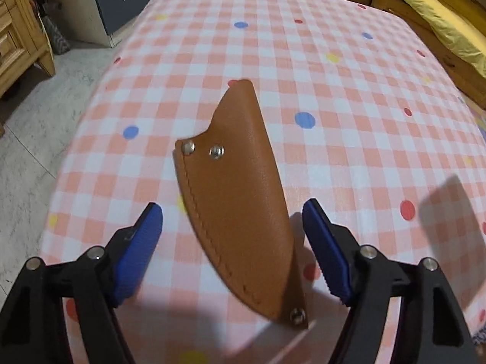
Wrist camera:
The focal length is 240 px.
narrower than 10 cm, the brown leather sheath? yes
